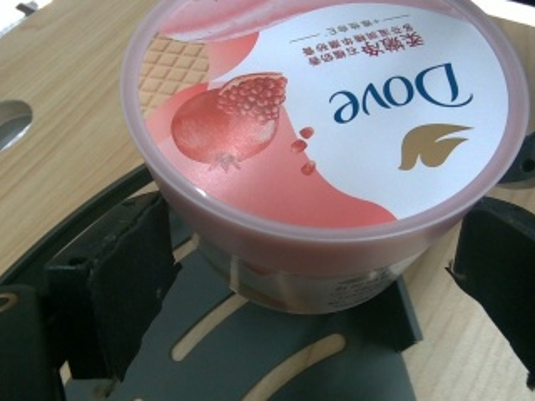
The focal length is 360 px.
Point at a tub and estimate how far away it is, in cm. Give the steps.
Location: (320, 126)
Endpoints: (144, 157), (514, 157)
Apparent size = 514 - 144 = 370 px
Real size ≈ 7.0 cm
Distance from the camera = focal length · real size / apparent size = 360 · 7.0 / 370 = 6.8 cm
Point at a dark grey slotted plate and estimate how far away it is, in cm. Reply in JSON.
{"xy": [261, 351], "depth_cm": 16.6}
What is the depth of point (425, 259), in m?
0.180
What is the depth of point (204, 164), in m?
0.068
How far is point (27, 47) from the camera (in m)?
0.296
